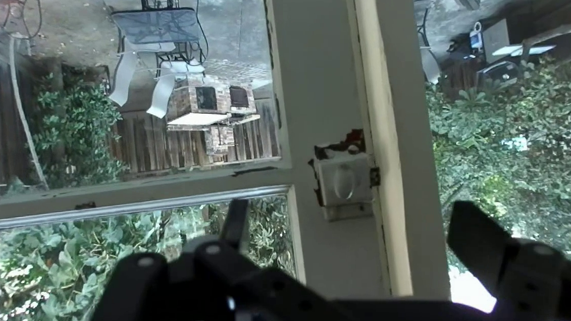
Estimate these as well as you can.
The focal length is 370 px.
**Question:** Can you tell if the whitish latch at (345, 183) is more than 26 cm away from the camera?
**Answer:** nope

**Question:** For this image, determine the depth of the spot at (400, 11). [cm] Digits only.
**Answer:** 34.0

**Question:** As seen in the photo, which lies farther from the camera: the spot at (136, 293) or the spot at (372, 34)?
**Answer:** spot at (372, 34)

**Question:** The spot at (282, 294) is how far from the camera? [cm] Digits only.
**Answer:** 8.7

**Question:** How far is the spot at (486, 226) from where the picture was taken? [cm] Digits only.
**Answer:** 13.3

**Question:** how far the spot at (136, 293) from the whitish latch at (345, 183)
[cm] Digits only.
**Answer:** 13.7

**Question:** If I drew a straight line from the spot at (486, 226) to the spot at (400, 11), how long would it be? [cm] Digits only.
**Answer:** 26.2

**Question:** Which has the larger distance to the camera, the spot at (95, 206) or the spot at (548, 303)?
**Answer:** spot at (95, 206)

